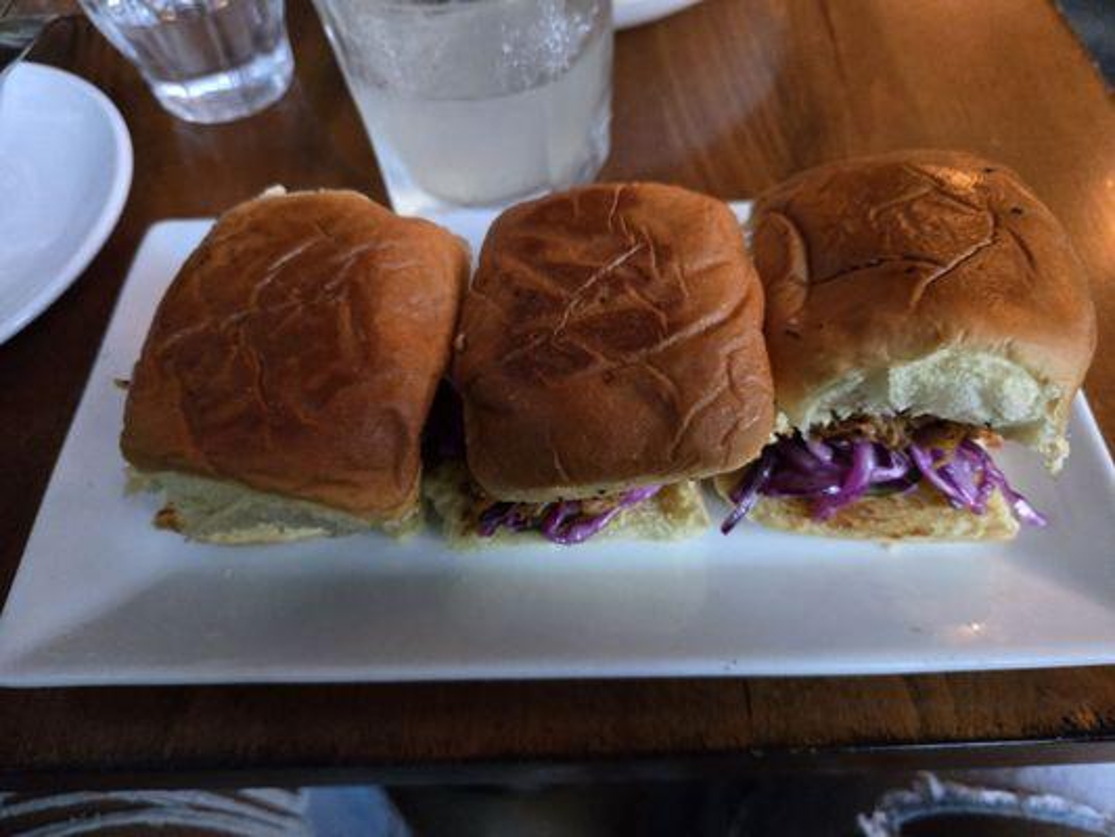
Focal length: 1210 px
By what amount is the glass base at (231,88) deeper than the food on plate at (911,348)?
0.128 metres
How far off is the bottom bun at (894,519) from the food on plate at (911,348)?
0.050 metres
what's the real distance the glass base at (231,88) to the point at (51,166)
0.059 metres
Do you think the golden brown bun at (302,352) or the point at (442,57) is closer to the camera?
the golden brown bun at (302,352)
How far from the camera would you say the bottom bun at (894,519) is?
0.283 metres
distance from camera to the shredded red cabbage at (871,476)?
0.285 metres
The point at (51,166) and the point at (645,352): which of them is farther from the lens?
the point at (51,166)
